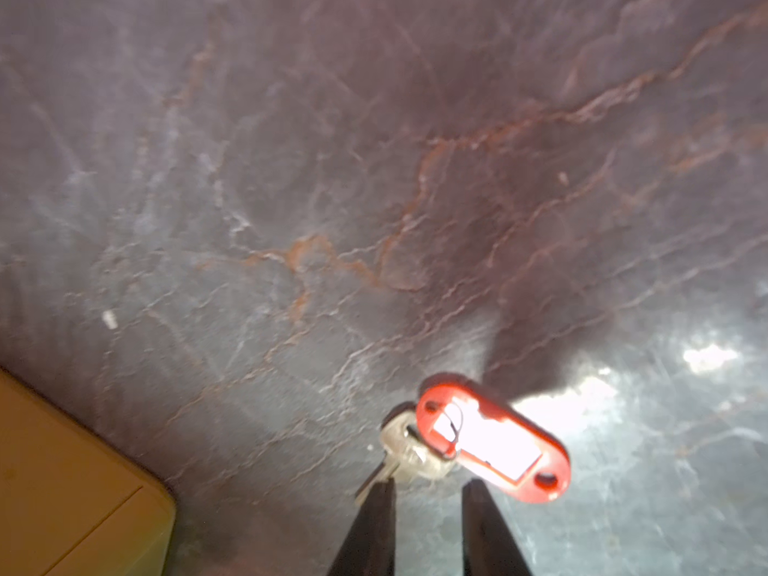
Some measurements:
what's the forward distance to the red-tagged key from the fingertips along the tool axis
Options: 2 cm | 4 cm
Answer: 2 cm
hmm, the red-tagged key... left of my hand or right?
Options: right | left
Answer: right
